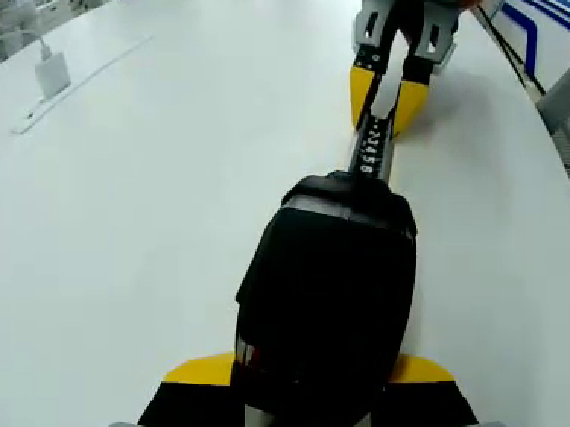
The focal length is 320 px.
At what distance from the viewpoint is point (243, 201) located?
0.202 m

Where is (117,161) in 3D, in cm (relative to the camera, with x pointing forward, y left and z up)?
(23.4, 13.7, 4.1)

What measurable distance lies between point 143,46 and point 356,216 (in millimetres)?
492

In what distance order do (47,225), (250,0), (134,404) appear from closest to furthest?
(134,404) < (47,225) < (250,0)

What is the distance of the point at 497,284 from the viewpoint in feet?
0.505

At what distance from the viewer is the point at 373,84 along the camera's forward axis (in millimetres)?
229

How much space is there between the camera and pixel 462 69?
0.350 m

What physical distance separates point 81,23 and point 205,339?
0.944 metres

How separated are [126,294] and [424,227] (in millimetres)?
179

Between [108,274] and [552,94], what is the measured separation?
1.568ft

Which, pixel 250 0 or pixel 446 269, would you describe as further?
pixel 250 0

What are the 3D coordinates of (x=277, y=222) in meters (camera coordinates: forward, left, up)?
(0.077, 0.002, -0.002)

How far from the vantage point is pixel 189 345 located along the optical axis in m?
0.142

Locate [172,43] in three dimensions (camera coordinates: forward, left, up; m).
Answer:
(0.412, 0.174, 0.250)

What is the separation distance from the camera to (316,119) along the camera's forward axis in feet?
0.857

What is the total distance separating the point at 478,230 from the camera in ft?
0.591

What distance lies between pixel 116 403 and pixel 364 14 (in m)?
0.311

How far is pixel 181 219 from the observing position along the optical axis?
193 millimetres

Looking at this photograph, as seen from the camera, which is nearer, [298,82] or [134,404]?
[134,404]

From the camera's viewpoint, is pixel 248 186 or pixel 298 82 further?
pixel 298 82

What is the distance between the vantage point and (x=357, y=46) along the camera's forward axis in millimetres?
232

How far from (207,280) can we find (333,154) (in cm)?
12.7

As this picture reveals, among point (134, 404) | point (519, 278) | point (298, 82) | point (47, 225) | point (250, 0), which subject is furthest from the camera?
point (250, 0)
